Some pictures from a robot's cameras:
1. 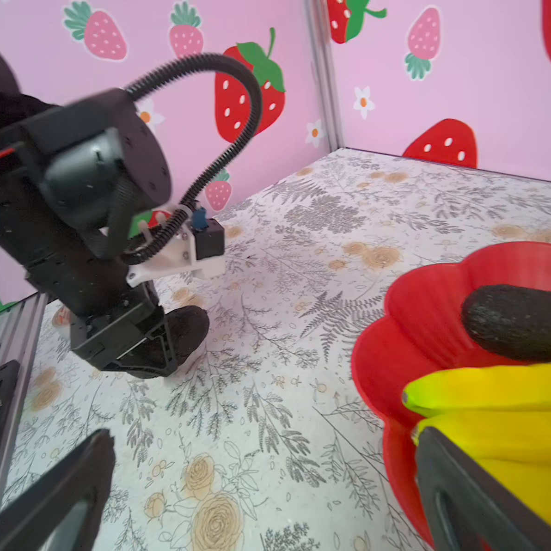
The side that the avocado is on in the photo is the right.
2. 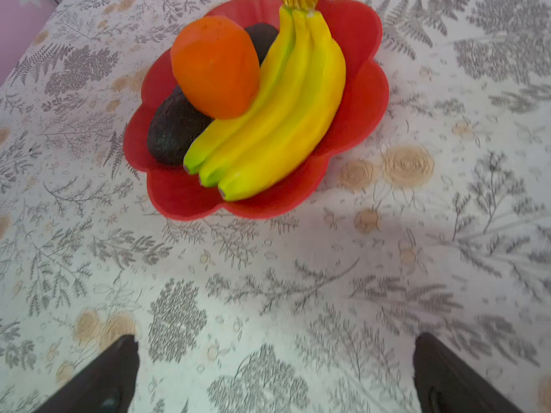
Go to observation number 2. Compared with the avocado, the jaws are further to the right in the image.
